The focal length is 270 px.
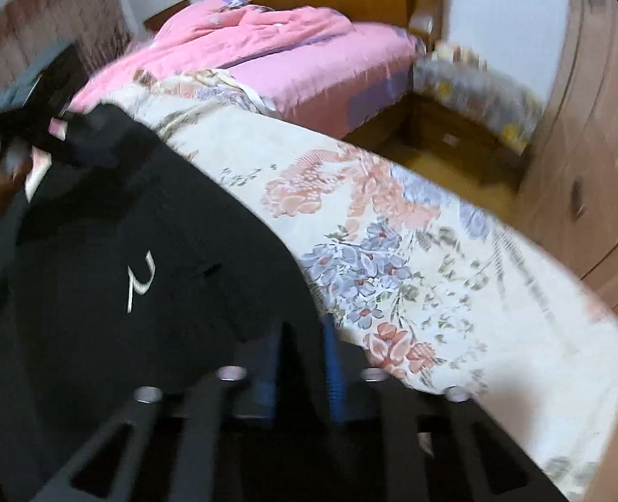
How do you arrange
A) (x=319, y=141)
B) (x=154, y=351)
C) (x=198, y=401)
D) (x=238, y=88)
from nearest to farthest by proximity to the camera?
(x=198, y=401), (x=154, y=351), (x=319, y=141), (x=238, y=88)

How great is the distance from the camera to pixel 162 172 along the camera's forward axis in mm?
197

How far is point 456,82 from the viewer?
0.779 metres

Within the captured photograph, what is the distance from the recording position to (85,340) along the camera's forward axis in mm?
115

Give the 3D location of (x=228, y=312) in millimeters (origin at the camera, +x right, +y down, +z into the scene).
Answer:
(-37, 28, 121)

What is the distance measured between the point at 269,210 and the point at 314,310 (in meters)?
0.084

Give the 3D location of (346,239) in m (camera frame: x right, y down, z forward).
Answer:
(0.021, -0.007, 0.157)

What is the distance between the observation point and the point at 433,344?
0.118 m

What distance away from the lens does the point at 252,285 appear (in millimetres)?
127

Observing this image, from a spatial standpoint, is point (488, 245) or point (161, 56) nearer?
point (488, 245)

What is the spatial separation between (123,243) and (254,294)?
11.2 cm

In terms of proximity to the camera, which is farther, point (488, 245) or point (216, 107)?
point (216, 107)

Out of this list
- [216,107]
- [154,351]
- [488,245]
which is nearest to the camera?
[154,351]

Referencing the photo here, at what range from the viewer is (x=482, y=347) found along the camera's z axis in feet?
0.367

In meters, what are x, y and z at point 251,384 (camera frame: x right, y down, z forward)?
(-0.016, 0.038, 0.070)

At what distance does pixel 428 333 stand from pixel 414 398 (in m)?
0.061

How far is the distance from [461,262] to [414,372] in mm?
69

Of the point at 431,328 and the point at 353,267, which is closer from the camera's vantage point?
the point at 431,328

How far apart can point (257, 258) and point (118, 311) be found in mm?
91

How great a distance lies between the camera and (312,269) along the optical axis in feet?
0.488

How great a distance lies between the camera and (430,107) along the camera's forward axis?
91.7 centimetres

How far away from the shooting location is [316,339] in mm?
110

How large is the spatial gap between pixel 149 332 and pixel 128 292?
0.035 meters
